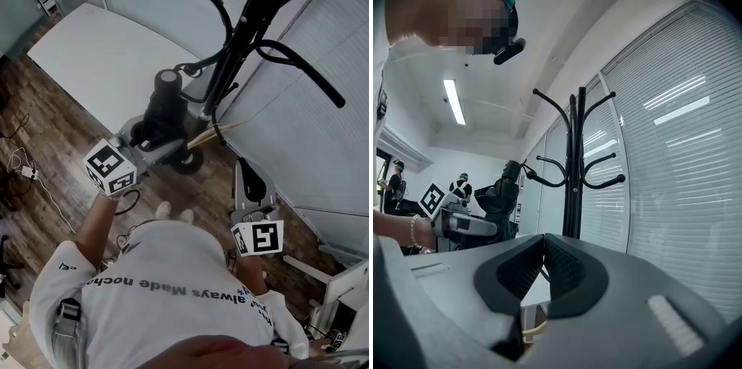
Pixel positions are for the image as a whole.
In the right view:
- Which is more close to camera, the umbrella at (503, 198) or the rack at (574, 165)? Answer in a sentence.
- The umbrella is closest.
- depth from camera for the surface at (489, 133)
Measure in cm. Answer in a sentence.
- It's about 379.4 cm away.
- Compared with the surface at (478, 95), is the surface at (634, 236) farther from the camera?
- nope
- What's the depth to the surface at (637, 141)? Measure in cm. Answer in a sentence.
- It's 64.3 cm away.
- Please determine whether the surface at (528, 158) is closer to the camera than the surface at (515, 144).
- yep
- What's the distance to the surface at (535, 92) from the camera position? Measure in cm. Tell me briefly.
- 43.0 cm.
